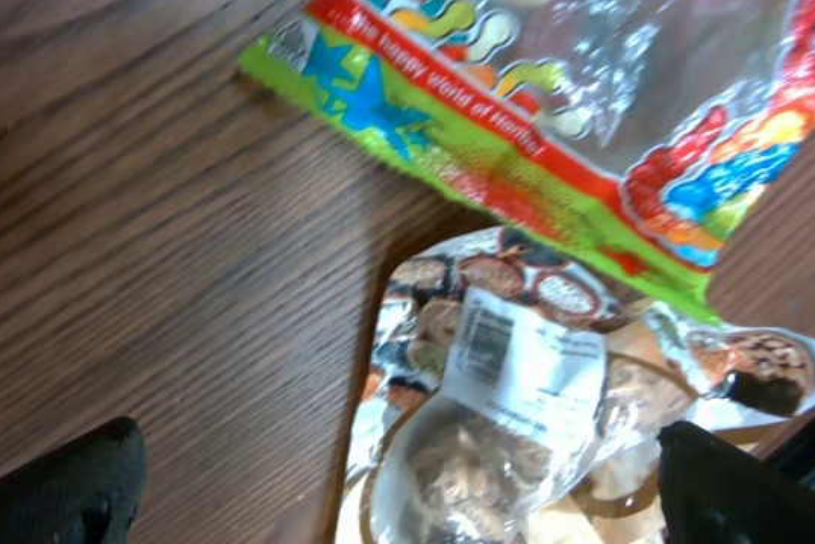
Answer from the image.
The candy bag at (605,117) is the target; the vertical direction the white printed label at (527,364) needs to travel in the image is up.
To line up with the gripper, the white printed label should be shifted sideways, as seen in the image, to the left.
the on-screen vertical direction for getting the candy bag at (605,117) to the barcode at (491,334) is down
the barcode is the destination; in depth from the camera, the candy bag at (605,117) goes farther
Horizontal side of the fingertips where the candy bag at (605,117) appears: right
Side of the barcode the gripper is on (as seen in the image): left
